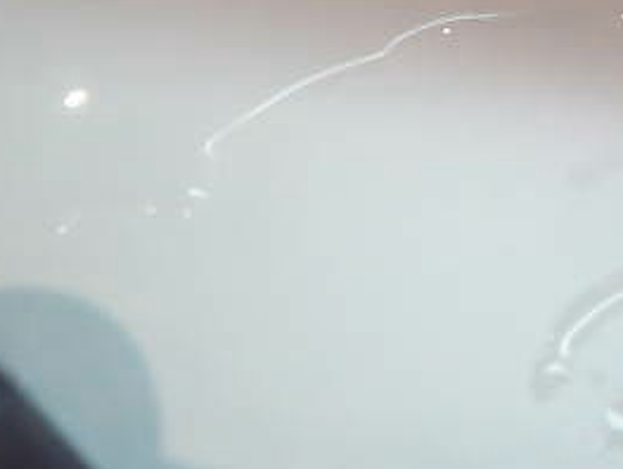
Where along the depth axis is the surface at (472, 292), counting from the camera? A rough figure will do. Write numbers in words.
eighteen centimetres

What depth does the camera see the surface at (55, 169) at? A rough figure will do. Write numbers in words.
twenty-two centimetres

The surface at (591, 219): more than 10 centimetres from the lens or not? Write 1 for yes and 0 for no.
1

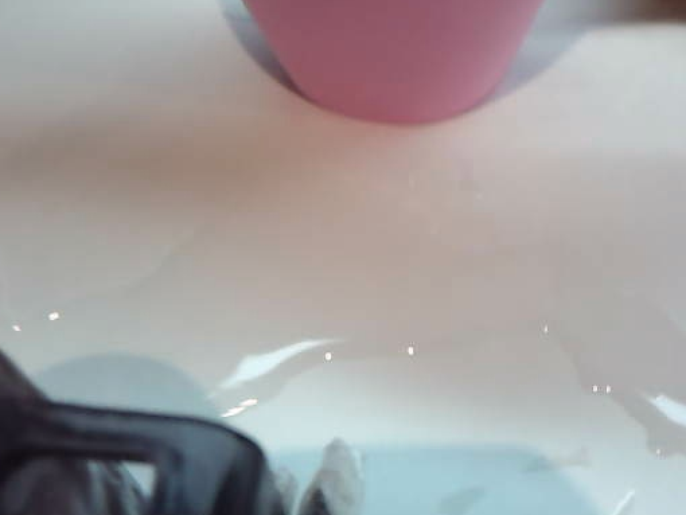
Where along the depth axis is the surface at (106, 284), counting from the camera? A rough figure will do. Write numbers in words.
nineteen centimetres

What depth does the camera see the surface at (455, 81) at? A rough figure will do. Write numbers in words.
nineteen centimetres

The surface at (515, 453): more than 20 centimetres from the lens or not? Write 1 for yes and 0 for no.
0

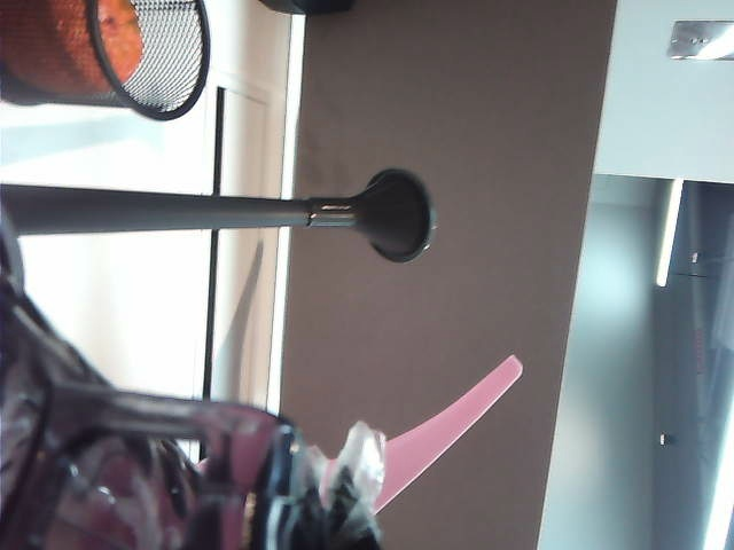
Where along the depth axis is the surface at (424, 235), counting from the camera? A rough figure will do. Write numbers in words.
twenty-eight centimetres

What depth does the camera see the surface at (401, 472) at? A rough figure will do. Write numbers in words.
forty centimetres

The surface at (134, 174): more than 90 centimetres from the lens or not? Write 1 for yes and 0 for no.
0

